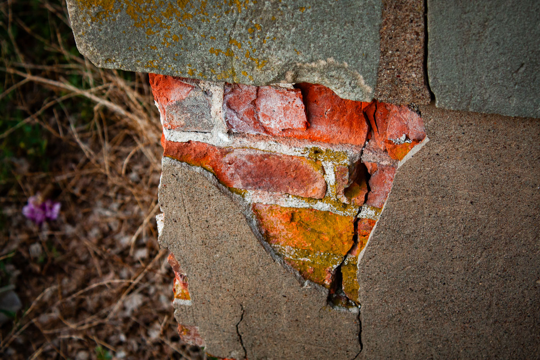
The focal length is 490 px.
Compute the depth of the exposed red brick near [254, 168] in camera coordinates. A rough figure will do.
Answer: About 63 centimetres.
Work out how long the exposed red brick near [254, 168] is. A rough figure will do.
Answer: About 21 centimetres.
